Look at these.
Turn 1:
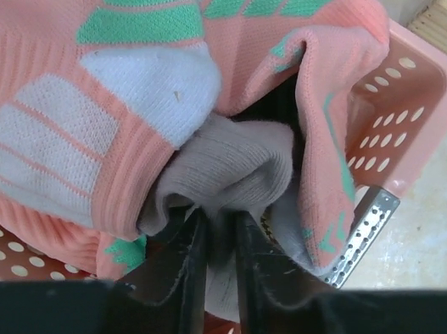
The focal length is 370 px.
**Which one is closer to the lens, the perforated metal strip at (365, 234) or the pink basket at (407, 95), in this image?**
The nearer one is the perforated metal strip.

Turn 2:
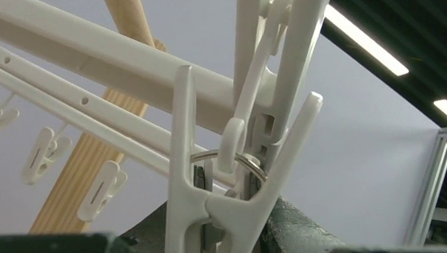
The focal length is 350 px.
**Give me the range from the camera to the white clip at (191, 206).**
Maybe 7.5 centimeters.

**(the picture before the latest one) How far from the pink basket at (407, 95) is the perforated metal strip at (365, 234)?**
Around 8.2 centimeters, point to point.

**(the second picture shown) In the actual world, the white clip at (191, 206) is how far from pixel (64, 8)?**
About 65.7 centimeters.

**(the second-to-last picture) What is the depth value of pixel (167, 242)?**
It's 10.3 centimeters away.

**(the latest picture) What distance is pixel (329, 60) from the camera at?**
I'd estimate 77.2 centimeters.

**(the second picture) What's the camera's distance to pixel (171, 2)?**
The camera is 67.4 centimeters from pixel (171, 2).

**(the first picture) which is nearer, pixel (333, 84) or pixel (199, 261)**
That would be pixel (199, 261).

